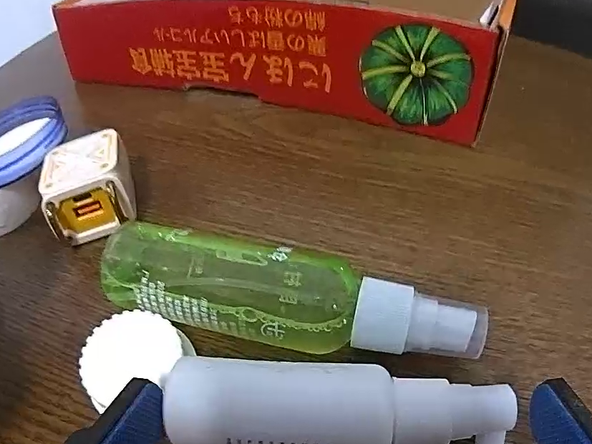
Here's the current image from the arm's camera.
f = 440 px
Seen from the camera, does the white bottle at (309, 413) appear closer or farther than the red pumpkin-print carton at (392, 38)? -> closer
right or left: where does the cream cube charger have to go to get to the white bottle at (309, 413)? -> right
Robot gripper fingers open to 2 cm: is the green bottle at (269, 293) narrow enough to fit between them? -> Nope
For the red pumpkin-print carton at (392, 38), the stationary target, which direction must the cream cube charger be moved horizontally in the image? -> right
